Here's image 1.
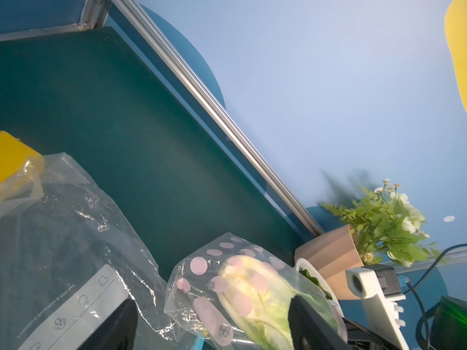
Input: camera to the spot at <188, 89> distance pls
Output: 476 mm
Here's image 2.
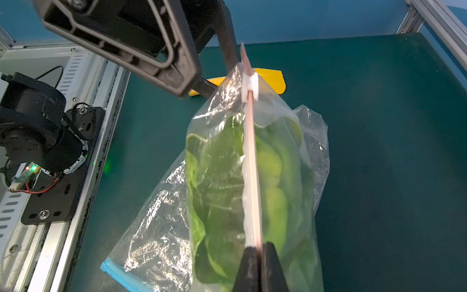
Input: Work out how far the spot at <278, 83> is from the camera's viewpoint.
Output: 491 mm
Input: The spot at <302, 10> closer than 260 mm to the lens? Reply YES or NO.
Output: NO
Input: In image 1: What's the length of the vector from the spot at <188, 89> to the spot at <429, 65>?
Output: 495 mm
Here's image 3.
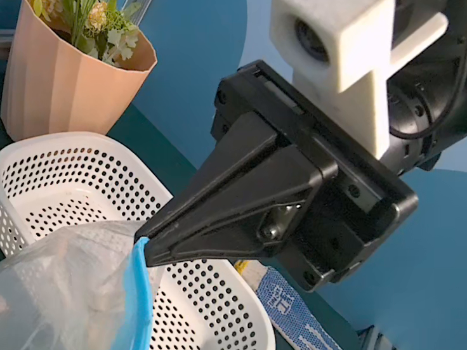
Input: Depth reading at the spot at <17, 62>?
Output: 490 mm
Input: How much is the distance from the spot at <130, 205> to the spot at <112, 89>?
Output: 152 mm
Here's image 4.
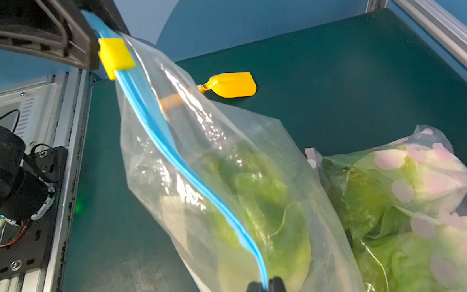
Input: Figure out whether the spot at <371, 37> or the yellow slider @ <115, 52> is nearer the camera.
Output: The yellow slider @ <115, 52>
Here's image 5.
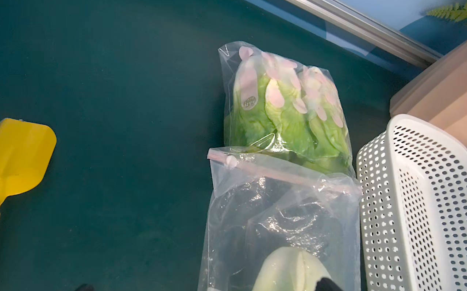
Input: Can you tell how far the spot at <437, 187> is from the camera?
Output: 528 mm
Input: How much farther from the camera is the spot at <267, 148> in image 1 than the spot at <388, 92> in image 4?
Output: 105 mm
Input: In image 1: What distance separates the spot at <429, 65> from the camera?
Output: 449 mm
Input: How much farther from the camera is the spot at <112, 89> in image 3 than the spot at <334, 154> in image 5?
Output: 158 mm
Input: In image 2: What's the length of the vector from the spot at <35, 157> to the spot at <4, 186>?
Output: 138 mm
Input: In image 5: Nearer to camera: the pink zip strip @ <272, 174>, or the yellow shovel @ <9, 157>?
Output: The yellow shovel
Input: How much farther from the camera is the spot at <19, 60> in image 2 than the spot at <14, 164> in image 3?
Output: 153 mm
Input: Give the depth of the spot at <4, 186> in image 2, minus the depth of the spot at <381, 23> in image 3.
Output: 286 mm
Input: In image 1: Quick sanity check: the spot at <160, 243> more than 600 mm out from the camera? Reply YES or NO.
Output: NO
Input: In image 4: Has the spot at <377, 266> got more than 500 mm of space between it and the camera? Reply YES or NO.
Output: NO
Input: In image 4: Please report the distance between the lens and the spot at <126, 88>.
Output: 114 mm
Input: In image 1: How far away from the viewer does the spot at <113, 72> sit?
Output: 384 mm
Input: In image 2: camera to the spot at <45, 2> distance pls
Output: 111 mm
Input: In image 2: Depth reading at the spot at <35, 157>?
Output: 347 mm
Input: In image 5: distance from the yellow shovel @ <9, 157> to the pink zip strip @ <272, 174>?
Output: 282 mm
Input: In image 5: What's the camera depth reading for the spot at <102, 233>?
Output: 260 mm
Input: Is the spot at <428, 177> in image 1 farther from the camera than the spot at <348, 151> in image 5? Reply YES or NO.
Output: YES
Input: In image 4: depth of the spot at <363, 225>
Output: 287 mm
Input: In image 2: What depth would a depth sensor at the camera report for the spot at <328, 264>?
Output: 326 mm
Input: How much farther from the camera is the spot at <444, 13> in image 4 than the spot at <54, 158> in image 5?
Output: 196 mm
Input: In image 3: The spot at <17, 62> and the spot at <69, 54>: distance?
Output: 88 mm
